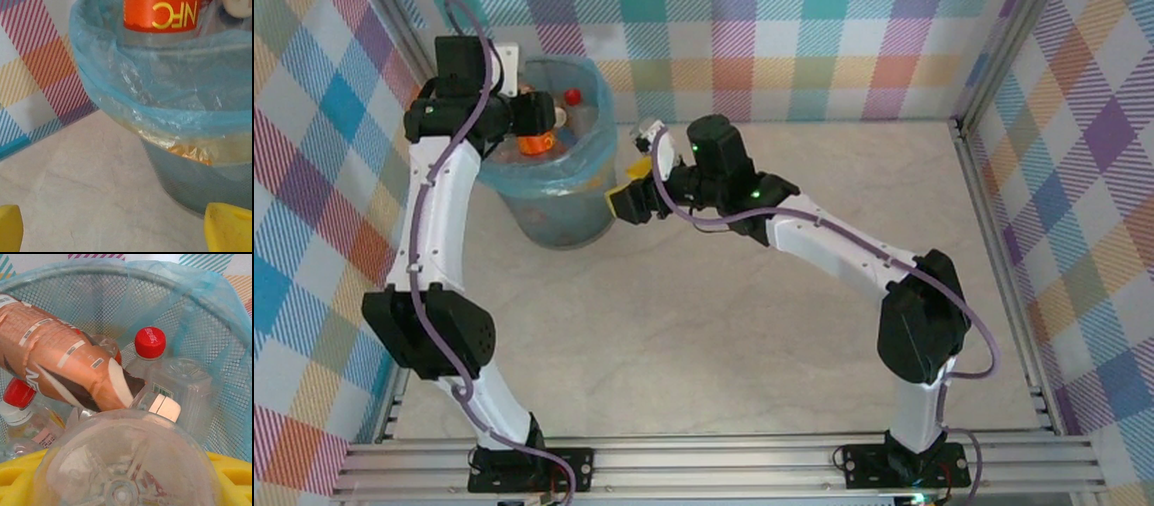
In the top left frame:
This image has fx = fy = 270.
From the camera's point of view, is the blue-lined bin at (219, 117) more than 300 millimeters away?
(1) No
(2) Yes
(1) No
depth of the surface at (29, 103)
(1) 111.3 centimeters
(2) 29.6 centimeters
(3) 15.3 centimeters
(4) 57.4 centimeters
(4) 57.4 centimeters
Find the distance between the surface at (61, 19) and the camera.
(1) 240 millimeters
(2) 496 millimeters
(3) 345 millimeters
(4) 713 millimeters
(2) 496 millimeters
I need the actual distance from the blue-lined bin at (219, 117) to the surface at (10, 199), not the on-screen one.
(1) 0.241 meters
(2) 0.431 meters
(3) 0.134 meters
(2) 0.431 meters
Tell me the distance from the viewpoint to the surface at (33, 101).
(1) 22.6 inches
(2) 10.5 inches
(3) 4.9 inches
(1) 22.6 inches
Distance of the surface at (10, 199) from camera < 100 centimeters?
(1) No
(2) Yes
(2) Yes
